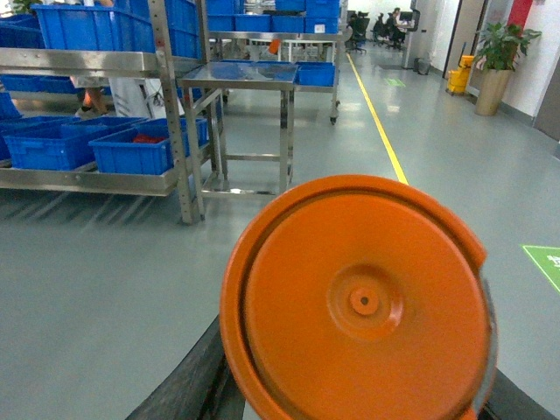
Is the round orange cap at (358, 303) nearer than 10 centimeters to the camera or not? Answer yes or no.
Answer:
Yes.
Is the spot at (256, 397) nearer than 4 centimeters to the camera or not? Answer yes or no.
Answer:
No.
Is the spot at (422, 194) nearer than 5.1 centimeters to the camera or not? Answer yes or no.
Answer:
No.
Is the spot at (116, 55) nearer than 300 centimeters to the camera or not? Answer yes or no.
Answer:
Yes.
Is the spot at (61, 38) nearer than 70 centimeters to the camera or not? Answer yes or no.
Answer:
No.
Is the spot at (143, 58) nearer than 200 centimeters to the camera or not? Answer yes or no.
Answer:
Yes.
